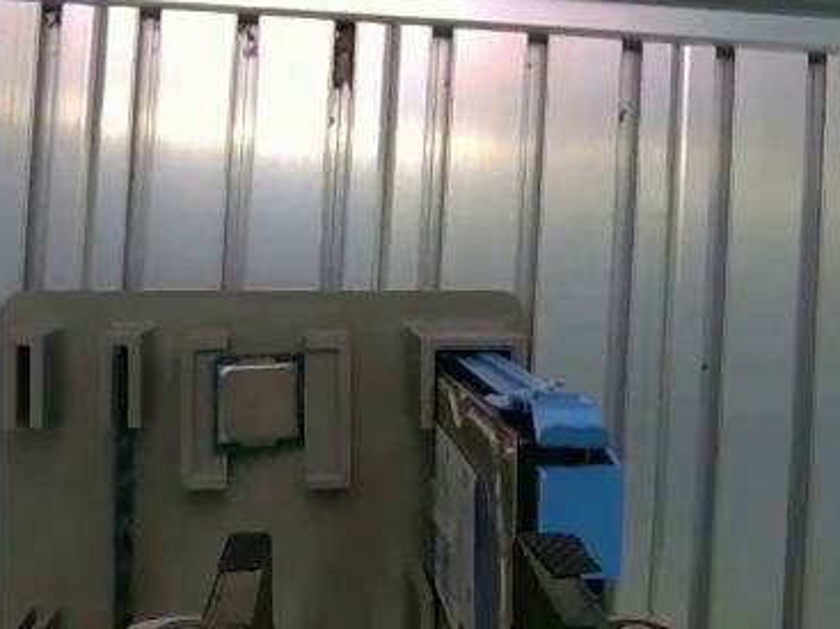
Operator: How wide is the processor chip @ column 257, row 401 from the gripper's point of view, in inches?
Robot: The processor chip @ column 257, row 401: about 1.2 inches.
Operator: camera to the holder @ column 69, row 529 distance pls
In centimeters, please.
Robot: I'd say 35.4 centimeters.
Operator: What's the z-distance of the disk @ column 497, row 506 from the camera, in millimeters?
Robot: 229 millimeters.
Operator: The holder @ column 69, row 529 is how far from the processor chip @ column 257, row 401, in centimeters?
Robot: Straight line: 9.0 centimeters.
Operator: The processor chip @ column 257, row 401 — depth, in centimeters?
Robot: 35.0 centimeters, roughly.
